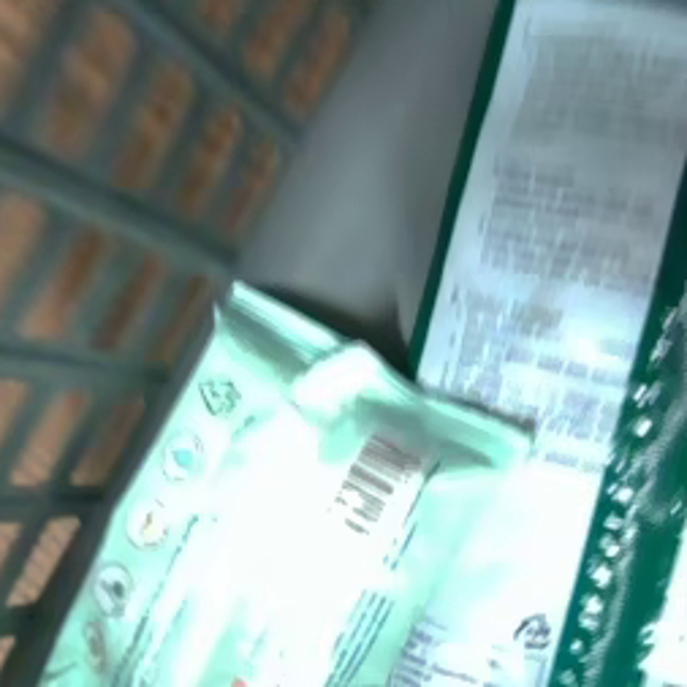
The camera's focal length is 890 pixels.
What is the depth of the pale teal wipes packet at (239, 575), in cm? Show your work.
Physical span ≈ 7.8 cm
Edges: (117, 512), (395, 655)
Span in the image = √((395 - 117)² + (655 - 512)²) = 313 px
Distance = focal length × physical span / span in the image = 890 × 7.8 / 313 = 22.2 cm
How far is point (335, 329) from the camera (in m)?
0.23
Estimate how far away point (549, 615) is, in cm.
20.2
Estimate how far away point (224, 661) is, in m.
0.21
